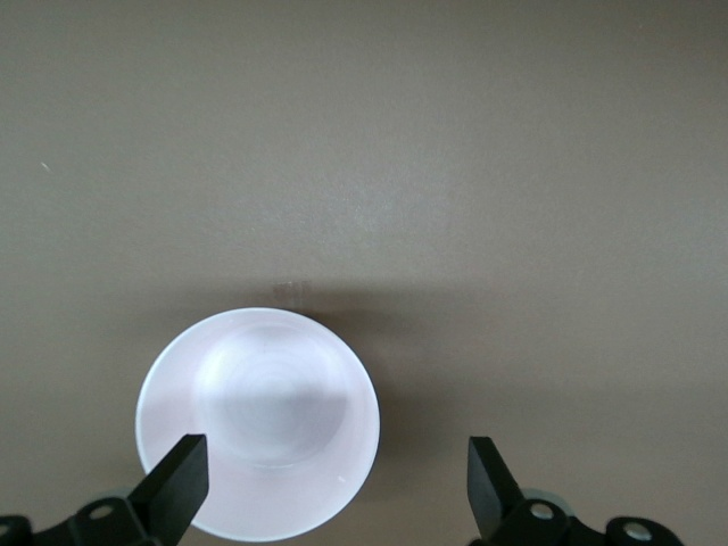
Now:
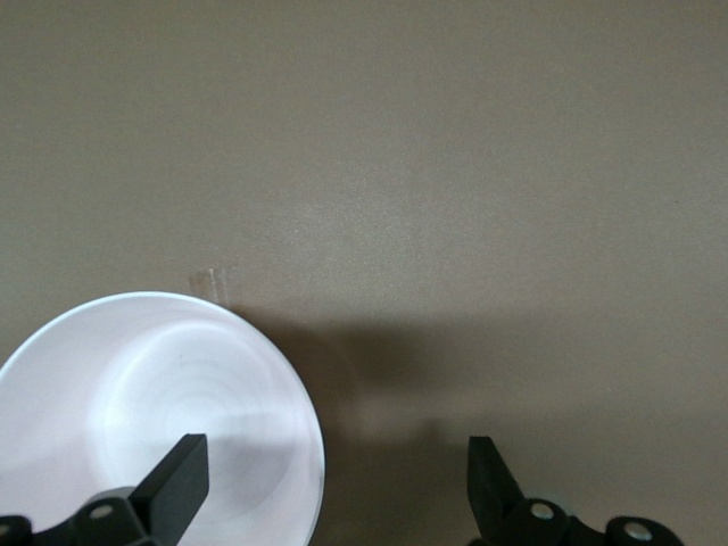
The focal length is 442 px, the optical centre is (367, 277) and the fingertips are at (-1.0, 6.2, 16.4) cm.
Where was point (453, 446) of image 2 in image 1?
[462, 401]
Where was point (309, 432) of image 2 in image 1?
[360, 397]
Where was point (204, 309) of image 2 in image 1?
[284, 317]
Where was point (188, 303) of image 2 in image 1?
[273, 313]
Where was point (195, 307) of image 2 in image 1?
[277, 315]
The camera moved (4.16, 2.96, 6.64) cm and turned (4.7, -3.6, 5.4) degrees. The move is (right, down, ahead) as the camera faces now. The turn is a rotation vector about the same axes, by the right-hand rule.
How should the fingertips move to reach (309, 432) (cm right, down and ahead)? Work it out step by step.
Same point in image 1: (360, 397)
Lens distortion: small
With the camera's turn undone = (360, 397) rotated by (-4.7, 3.6, -5.4) degrees = (401, 436)
Shift in x = 401 - 309 = 92 px
Pixels from centre = 401 - 367 = 34 px
Depth = (focal length * move right - pixels from centre * move ahead) / shift = (442 * 4.16 - 34 * 6.64) / 92 = (1838.72 - 225.76) / 92 = 1612.96 / 92 = 17.5 cm
Right of the camera = (x - centre x) * depth / focal length = (309 - 367) * 17.5 / 442 = -2.3 cm
Down from the camera = (y - centre y) * depth / focal length = (432 - 277) * 17.5 / 442 = 6.1 cm
From the fingertips = (right, down, depth) - fingertips = (-2.3, 6.1, 17.5) - (-1.0, 6.2, 16.4) = (-1.3, -0.1, 1.1) cm
Would closing now pinch that exact spot? maybe
